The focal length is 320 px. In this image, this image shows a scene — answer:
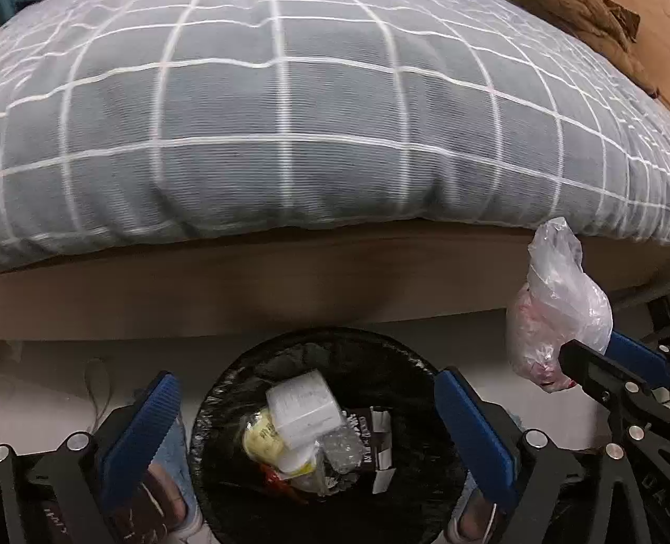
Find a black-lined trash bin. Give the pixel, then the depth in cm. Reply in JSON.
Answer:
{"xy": [224, 509], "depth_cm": 24.3}

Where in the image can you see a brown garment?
(571, 0)

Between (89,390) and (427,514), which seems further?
(89,390)

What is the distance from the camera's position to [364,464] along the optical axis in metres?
0.374

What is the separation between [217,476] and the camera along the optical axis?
265 mm

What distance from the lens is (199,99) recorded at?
102mm

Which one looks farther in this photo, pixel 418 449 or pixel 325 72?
pixel 418 449

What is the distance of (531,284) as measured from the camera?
119mm

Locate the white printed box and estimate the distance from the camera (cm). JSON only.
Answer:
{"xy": [304, 405], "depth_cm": 38.2}

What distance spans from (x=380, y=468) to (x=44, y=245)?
0.429 meters

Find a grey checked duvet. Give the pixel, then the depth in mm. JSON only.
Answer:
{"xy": [287, 116], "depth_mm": 110}

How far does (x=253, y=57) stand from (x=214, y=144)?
4.2 cm

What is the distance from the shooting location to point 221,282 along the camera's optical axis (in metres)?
0.209

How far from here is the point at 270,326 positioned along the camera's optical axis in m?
0.309

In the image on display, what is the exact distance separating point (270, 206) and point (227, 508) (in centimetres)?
30.3

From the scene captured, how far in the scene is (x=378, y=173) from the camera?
0.407ft

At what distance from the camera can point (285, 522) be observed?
0.315 m

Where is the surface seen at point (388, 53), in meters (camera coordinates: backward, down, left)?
(-0.118, -0.096, -0.026)

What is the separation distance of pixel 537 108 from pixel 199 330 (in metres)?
0.318

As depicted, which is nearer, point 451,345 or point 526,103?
point 526,103

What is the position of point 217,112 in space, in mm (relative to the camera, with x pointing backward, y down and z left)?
(-104, -60, 42)
